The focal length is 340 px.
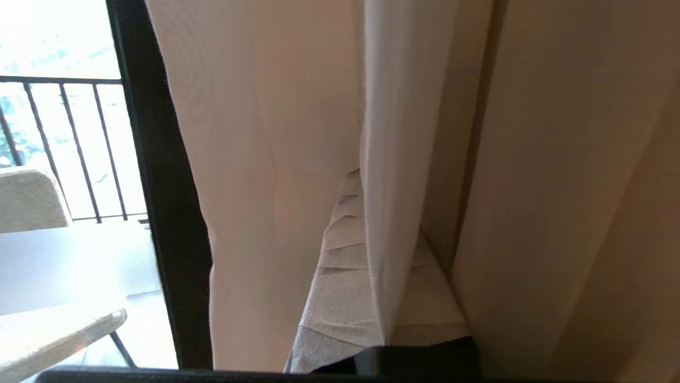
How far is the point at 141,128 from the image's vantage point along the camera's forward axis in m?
0.267

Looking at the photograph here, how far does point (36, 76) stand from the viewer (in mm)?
1522

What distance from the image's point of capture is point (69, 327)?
1185 mm

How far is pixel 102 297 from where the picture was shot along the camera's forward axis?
1.302 m

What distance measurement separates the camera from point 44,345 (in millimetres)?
1122

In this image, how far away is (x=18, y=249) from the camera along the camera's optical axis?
1393 mm

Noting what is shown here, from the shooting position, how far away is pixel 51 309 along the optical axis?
1245mm

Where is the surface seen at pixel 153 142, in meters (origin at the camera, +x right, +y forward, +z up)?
(-0.150, 0.273, 0.043)

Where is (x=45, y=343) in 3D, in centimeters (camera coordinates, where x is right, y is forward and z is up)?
(-97.6, 112.9, -48.0)

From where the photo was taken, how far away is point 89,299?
50.90 inches

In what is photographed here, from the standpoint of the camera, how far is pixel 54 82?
1540 millimetres
